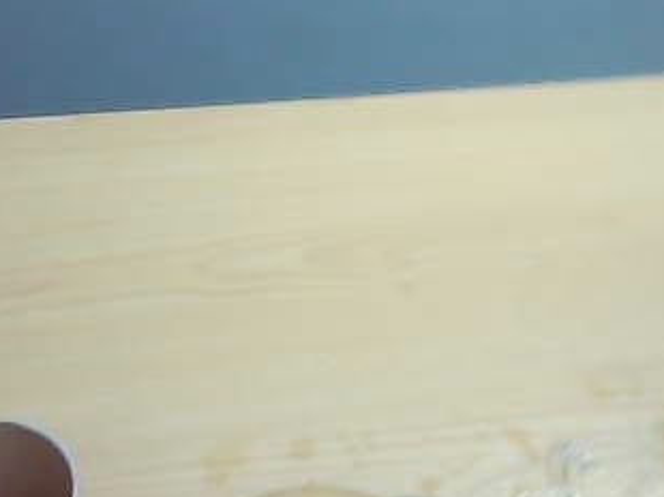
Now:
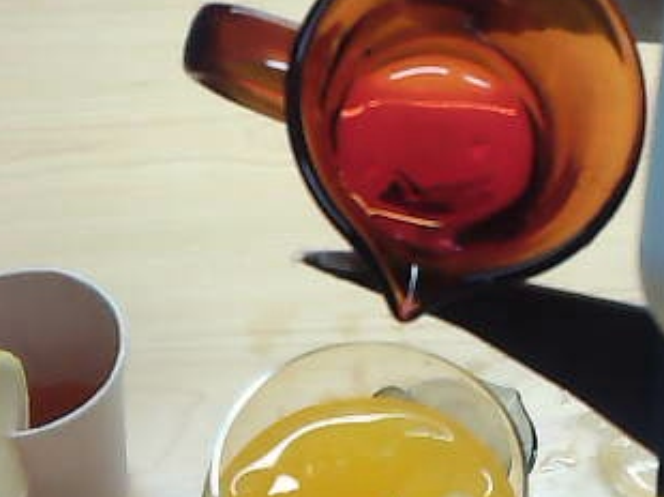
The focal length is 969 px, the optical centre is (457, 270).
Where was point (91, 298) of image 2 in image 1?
[44, 447]
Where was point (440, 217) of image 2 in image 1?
moved
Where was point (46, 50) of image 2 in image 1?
[1, 194]
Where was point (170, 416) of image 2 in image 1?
out of view
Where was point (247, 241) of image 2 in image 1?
[201, 372]
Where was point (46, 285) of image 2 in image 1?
out of view
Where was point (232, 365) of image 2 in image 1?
out of view
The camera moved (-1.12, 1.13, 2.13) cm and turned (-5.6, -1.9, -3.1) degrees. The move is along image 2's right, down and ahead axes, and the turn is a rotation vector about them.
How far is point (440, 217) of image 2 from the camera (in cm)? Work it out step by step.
In image 1: it moved, so can't triangulate
Depth ≈ 16.4 cm
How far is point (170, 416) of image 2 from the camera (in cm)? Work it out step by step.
In image 1: out of view, so can't triangulate
Depth ≈ 43.5 cm
